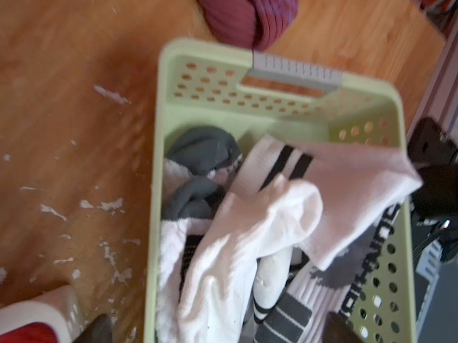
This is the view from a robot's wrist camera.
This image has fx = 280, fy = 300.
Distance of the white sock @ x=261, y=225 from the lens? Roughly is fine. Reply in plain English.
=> Its depth is about 18 centimetres.
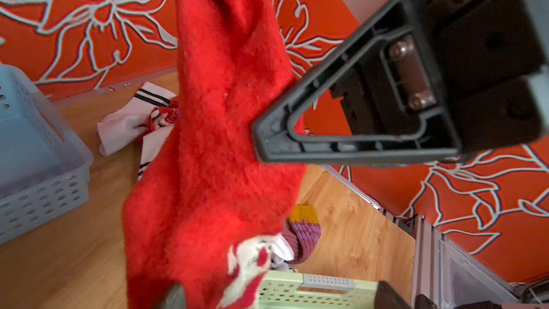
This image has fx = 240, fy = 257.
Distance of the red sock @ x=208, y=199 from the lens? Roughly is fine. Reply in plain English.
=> Its depth is about 10 centimetres.
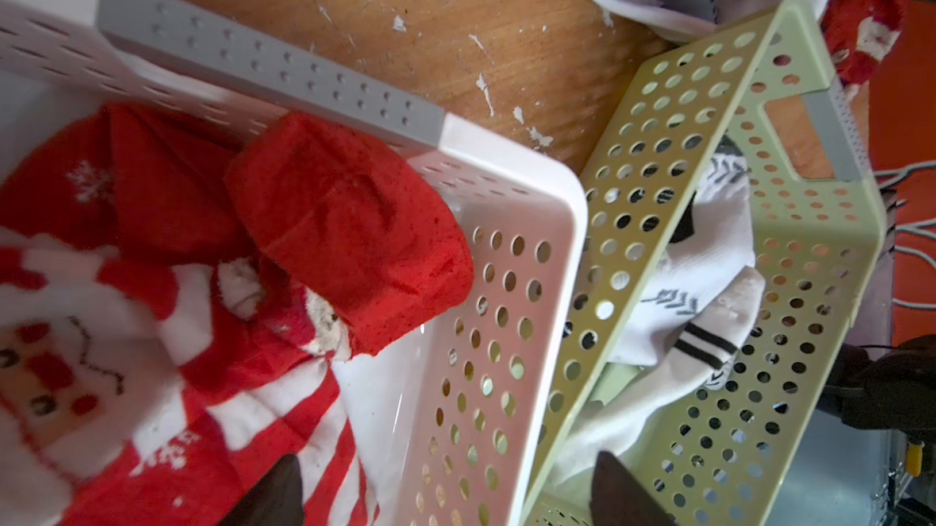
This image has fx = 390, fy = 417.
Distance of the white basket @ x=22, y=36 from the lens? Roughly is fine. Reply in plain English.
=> Its depth is about 9 centimetres.
